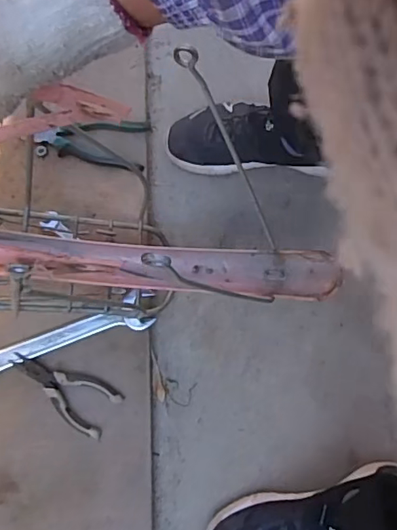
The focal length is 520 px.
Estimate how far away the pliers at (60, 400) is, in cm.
68.5
